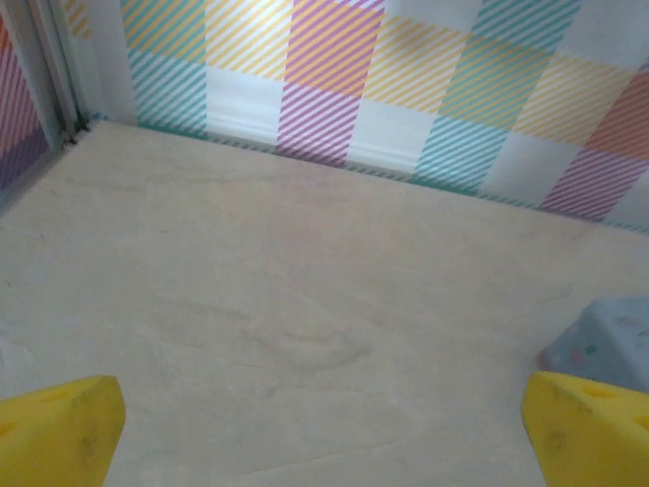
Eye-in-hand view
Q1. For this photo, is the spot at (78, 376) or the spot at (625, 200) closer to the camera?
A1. The spot at (78, 376) is closer.

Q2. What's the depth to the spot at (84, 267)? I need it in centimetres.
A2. Maybe 31.9 cm.

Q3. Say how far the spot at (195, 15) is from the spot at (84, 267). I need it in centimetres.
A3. That's roughly 27.2 cm.

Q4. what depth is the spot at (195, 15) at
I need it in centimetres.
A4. Looks like 40.2 cm.

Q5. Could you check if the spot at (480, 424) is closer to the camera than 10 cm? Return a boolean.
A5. false

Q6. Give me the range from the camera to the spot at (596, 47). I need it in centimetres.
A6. About 38.5 cm from the camera.

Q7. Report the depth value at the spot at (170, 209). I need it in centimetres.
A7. Maybe 38.1 cm.

